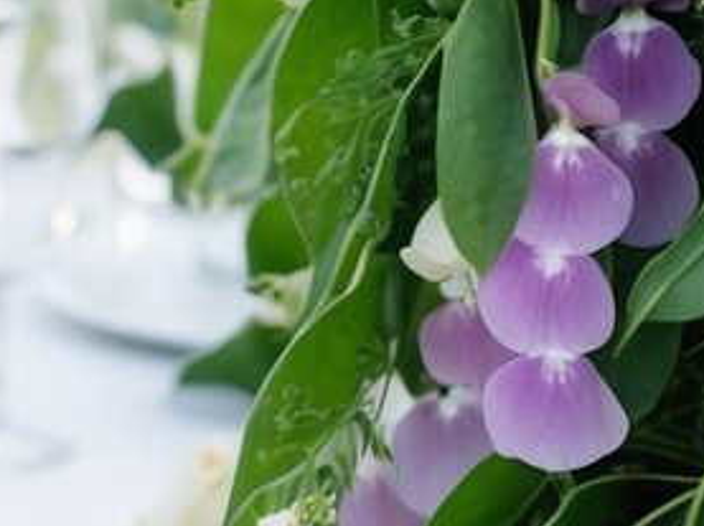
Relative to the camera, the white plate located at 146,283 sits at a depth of 6.9 feet.
